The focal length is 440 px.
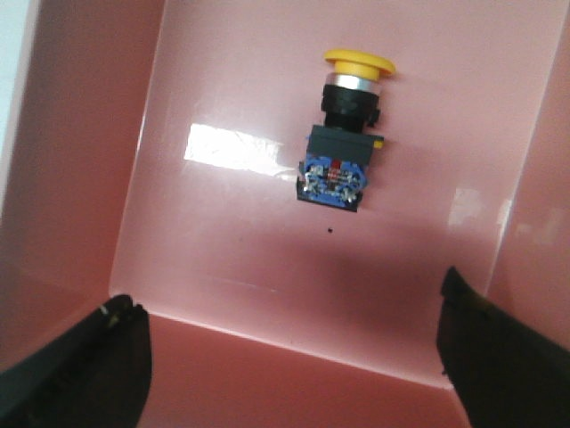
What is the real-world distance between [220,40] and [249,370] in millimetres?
182

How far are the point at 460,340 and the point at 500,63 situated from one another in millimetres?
193

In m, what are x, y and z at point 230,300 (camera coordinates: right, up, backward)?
(-0.031, -0.057, -0.260)

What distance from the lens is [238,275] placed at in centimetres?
25.8

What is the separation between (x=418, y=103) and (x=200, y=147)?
12.5 centimetres

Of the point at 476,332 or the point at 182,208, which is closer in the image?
the point at 476,332

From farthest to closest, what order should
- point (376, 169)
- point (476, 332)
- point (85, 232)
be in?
point (376, 169) > point (85, 232) > point (476, 332)

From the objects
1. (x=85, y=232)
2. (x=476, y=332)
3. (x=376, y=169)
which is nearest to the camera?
(x=476, y=332)

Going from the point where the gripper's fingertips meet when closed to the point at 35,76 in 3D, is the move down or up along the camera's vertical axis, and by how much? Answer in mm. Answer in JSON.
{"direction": "up", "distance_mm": 79}

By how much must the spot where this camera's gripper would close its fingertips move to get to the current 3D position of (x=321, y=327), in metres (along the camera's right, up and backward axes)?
(0.020, -0.041, -0.144)

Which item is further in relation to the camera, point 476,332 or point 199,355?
point 199,355

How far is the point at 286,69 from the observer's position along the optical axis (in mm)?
248

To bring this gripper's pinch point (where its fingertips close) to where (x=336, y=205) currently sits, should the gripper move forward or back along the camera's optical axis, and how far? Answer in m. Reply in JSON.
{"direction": "forward", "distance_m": 0.109}

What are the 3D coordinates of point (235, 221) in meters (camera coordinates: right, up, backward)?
(-0.027, -0.010, -0.256)

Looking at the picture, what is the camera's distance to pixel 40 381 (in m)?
0.075

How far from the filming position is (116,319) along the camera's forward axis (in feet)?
0.322

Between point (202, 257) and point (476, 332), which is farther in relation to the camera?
point (202, 257)

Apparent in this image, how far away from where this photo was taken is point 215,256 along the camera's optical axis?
0.258m

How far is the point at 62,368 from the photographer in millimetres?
79

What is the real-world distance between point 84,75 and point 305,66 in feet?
0.379

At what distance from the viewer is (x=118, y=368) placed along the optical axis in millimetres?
98

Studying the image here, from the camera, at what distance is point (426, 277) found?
0.254 meters

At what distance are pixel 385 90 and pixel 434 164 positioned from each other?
50 mm

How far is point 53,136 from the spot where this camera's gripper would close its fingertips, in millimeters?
132

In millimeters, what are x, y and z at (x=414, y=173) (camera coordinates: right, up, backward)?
(75, 17, -250)

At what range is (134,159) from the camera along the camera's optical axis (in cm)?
25.6

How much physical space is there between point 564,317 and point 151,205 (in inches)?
8.40
